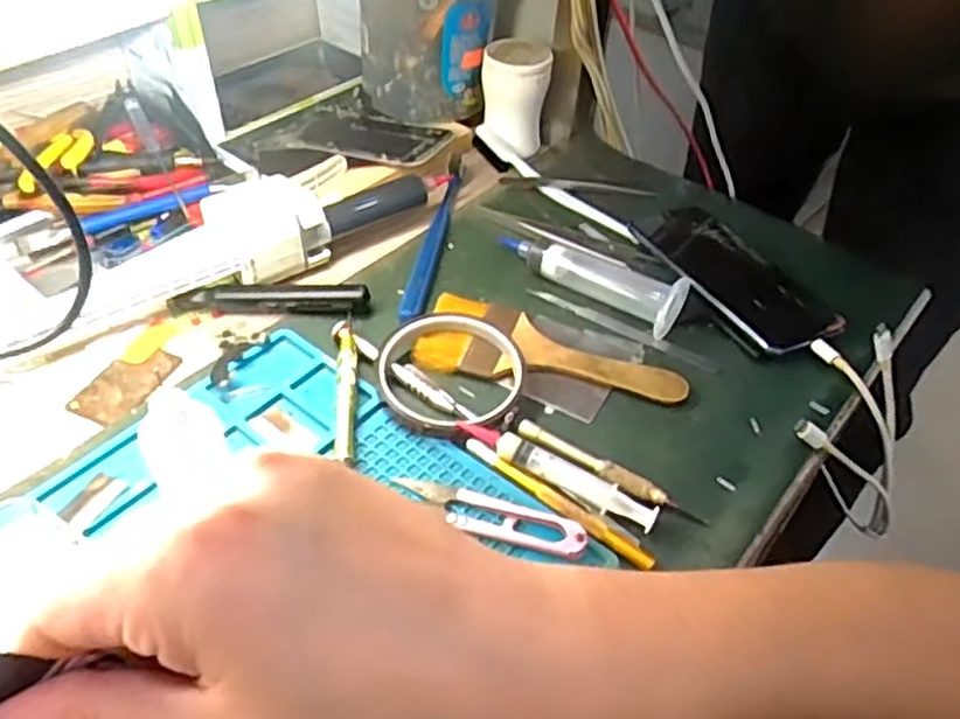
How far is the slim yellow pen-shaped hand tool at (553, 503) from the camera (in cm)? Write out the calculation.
Edges: (467, 438), (655, 567)
Real size across the view: about 11.7 cm
Apparent size = sqrt((655 - 467)^2 + (567 - 438)^2) = 228 px
Focal length: about 750 px
Depth = focal length * real size / apparent size = 750 * 11.7 / 228 = 38.5 cm
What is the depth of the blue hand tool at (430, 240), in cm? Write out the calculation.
Edges: (455, 175), (407, 320)
Real size across the view: about 11.1 cm
Apparent size = sqrt((455 - 407)^2 + (320 - 175)^2) = 153 px
Depth = focal length * real size / apparent size = 750 * 11.1 / 153 = 54.4 cm
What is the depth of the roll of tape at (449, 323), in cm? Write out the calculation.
Edges: (377, 373), (524, 373)
Real size across the view: about 8.7 cm
Apparent size = 524 - 377 = 147 px
Depth = focal length * real size / apparent size = 750 * 8.7 / 147 = 44.4 cm
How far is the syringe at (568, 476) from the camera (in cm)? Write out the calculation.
Edges: (496, 442), (655, 523)
Real size across the view: about 9.4 cm
Apparent size = sqrt((655 - 496)^2 + (523 - 442)^2) = 178 px
Depth = focal length * real size / apparent size = 750 * 9.4 / 178 = 39.6 cm
